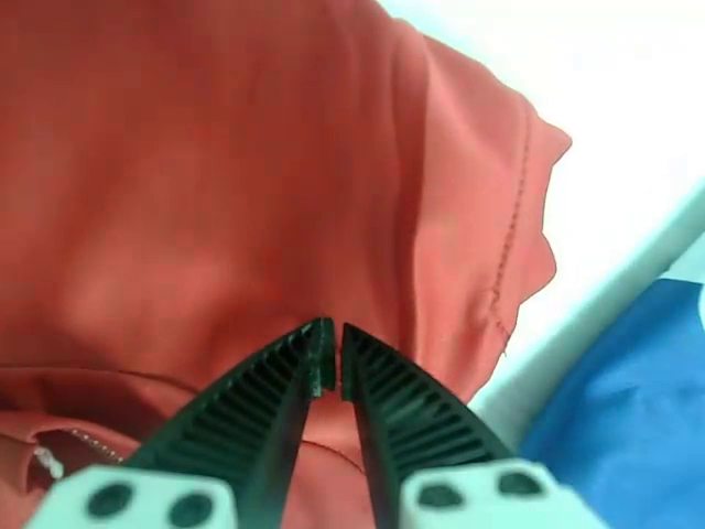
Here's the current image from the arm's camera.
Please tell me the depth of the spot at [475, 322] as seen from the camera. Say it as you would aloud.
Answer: One hundred forty-two millimetres.
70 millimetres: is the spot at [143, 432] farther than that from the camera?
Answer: Yes.
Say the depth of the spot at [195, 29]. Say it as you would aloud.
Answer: One hundred thirty-one millimetres.
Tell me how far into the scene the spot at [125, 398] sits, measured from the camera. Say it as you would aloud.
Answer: One hundred forty-four millimetres.
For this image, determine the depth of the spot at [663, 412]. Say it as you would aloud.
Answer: One hundred forty-eight millimetres.
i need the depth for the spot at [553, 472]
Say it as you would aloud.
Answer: One hundred forty-eight millimetres.
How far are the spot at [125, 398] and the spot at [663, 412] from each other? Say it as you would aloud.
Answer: One hundred fifty-eight millimetres.
